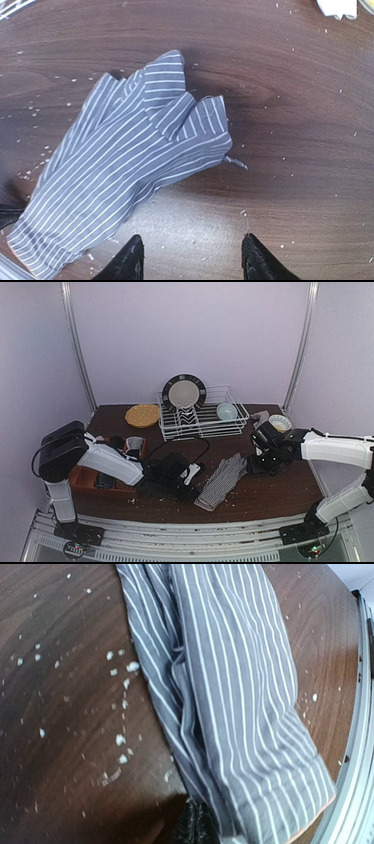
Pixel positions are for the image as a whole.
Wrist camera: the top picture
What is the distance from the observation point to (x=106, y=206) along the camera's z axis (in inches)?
6.11

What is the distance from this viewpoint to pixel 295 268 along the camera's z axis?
0.512 feet

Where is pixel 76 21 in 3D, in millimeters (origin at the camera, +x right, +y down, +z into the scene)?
(-134, -139, 180)

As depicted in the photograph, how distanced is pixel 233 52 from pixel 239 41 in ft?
0.044

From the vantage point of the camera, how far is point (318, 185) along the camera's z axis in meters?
0.158

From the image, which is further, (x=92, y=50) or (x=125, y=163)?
(x=92, y=50)

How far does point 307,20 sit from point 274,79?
0.295 feet

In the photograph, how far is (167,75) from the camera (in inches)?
5.90

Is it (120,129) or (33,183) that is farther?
(33,183)

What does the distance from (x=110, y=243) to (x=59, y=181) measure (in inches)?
3.10

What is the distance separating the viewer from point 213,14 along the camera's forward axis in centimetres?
17.0

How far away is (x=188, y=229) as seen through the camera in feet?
0.541

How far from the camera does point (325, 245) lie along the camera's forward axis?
15.5 cm

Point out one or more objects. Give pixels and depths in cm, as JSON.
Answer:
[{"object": "underwear", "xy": [128, 158], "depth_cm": 15.6}]

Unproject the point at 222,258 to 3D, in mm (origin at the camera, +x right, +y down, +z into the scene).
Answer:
(31, 113, 162)

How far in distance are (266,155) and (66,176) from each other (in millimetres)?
182

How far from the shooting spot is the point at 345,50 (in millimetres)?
160
